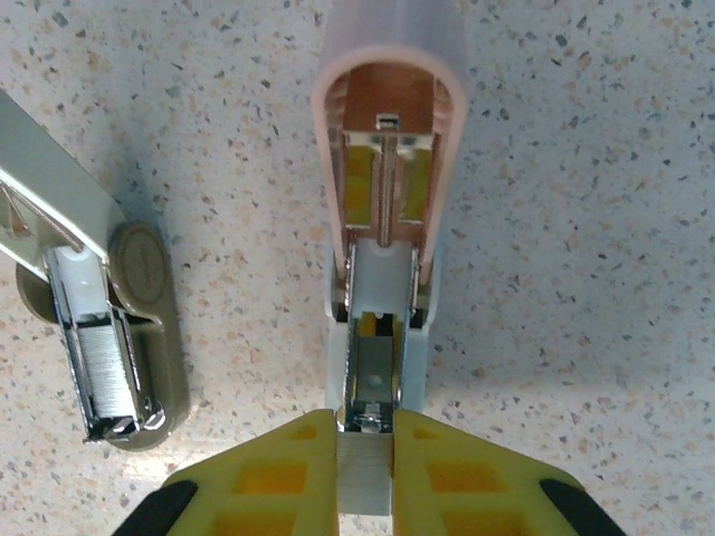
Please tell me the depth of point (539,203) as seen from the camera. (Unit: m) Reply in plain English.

I'd estimate 0.12 m.

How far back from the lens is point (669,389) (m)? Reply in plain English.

Estimated at 0.12 m.

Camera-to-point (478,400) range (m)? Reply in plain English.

I'd estimate 0.13 m.

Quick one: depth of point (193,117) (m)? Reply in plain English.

Maybe 0.13 m.

